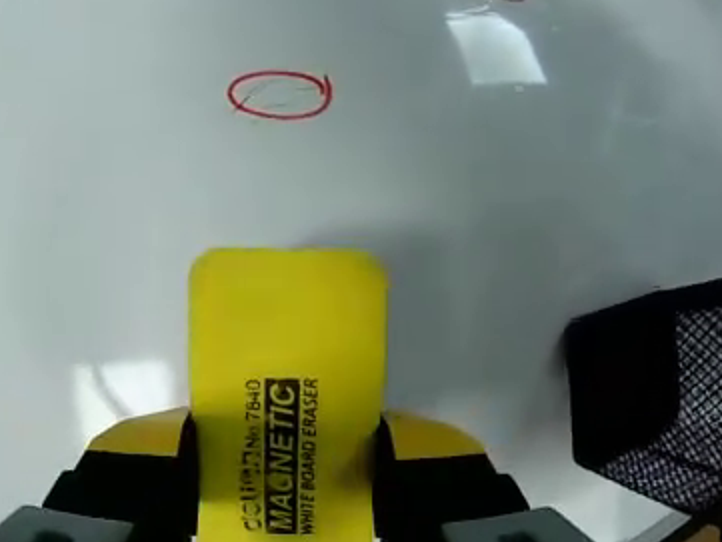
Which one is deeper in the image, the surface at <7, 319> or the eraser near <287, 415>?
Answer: The surface at <7, 319> is deeper.
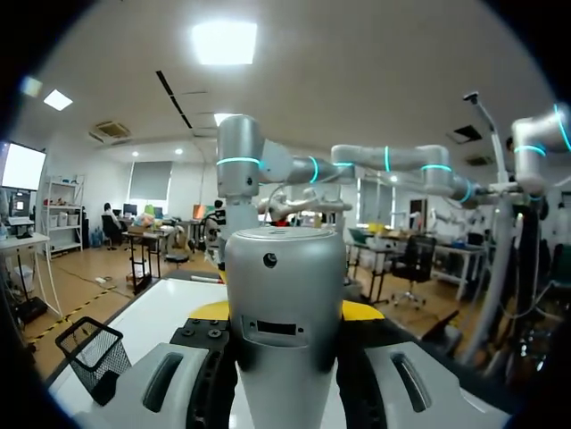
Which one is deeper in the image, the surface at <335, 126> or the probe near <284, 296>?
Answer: The surface at <335, 126> is deeper.
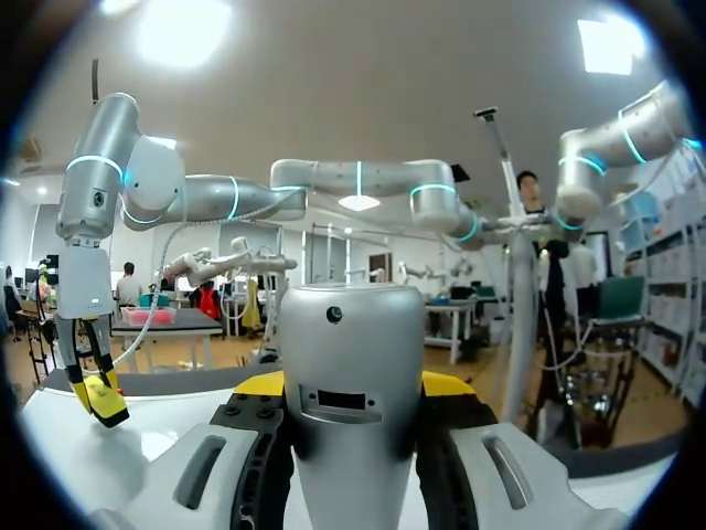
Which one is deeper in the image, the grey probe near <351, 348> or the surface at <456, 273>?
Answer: The surface at <456, 273> is deeper.
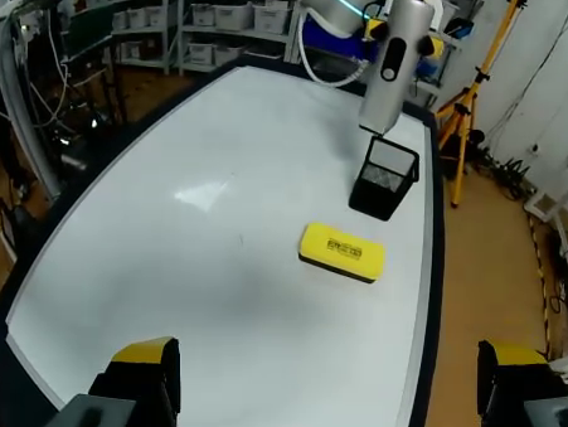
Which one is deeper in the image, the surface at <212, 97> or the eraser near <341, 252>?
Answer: The surface at <212, 97> is deeper.
